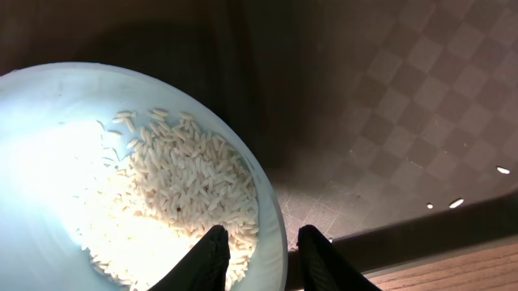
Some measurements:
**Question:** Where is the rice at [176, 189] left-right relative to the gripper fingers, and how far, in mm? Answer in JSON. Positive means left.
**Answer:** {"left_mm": 36}

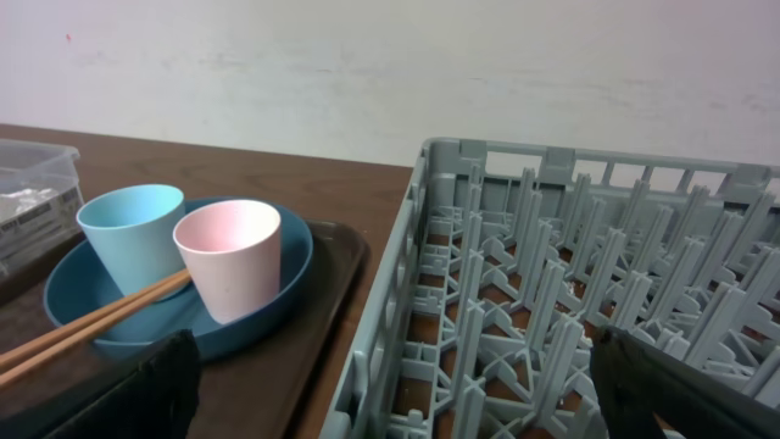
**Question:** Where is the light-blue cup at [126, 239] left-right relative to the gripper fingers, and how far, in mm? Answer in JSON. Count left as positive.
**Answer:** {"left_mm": 193}

